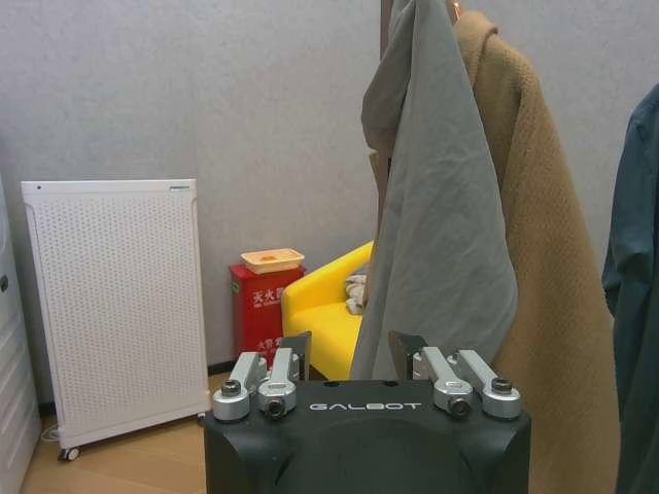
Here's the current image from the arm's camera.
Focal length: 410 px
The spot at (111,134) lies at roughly 69 in from the camera.
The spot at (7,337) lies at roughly 54 in from the camera.
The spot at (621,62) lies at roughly 64 in from the camera.
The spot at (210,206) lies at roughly 79 in from the camera.
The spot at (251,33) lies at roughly 78 in from the camera.
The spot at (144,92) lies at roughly 70 in from the camera.
